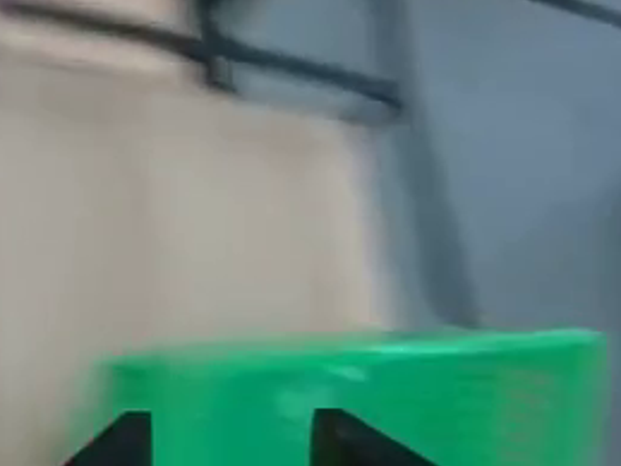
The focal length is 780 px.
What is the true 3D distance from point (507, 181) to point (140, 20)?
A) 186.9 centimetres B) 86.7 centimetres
A
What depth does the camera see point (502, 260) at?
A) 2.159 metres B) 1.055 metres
A
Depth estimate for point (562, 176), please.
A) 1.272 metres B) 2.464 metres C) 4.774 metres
B
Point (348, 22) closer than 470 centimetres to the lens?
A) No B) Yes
B
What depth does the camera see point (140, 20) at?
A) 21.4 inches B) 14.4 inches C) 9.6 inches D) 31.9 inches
A
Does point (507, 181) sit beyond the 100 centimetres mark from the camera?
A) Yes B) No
A
